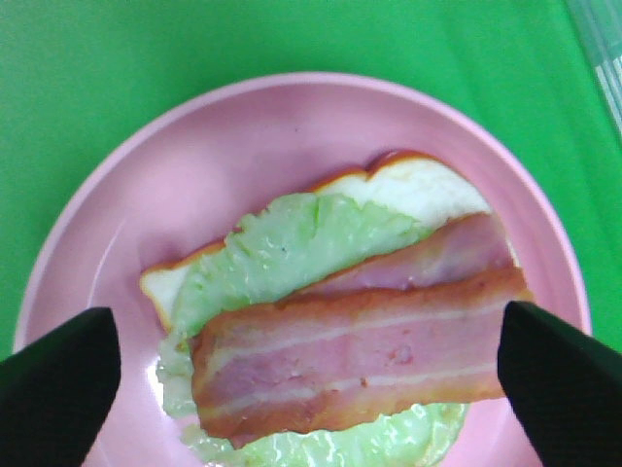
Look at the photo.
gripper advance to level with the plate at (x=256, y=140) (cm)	8
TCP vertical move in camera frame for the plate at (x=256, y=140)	up
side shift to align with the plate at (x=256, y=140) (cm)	2 left
